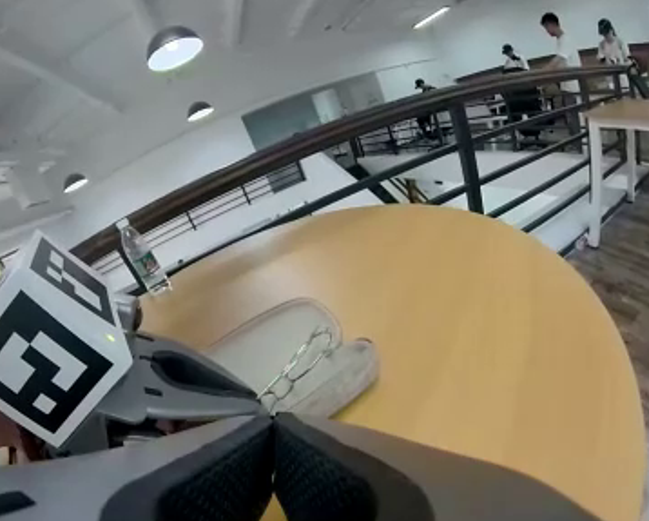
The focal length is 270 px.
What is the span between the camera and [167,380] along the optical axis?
149 mm

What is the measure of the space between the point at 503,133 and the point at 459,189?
1.259 ft

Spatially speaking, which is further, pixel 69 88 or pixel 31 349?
pixel 69 88

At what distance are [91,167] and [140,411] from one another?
6.80m

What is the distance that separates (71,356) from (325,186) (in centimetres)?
481.8

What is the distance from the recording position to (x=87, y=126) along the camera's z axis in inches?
155.82

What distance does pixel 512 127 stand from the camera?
112.9 cm

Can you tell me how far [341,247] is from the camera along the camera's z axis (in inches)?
21.05

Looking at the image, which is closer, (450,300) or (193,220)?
(450,300)

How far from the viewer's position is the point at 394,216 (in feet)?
1.92

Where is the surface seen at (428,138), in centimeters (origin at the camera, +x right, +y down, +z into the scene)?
(190.3, -216.7, 468.5)

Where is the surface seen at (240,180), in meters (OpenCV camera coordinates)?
(-0.259, -0.254, 0.816)

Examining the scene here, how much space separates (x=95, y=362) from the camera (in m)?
0.09

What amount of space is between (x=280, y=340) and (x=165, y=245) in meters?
6.28

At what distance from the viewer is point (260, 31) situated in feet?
15.08

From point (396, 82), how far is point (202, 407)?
26.015 feet

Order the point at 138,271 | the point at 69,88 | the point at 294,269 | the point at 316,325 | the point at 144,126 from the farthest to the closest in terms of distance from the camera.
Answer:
the point at 144,126, the point at 69,88, the point at 138,271, the point at 294,269, the point at 316,325

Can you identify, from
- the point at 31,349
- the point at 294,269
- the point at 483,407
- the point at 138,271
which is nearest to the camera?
the point at 31,349

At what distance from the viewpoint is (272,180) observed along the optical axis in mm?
6046

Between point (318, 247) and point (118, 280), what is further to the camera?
point (118, 280)

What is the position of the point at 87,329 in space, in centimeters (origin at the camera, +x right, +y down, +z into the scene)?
(-9.9, 2.9, 8.8)

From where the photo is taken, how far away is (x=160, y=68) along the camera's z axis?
1863 mm

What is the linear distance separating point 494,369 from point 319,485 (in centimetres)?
20.7
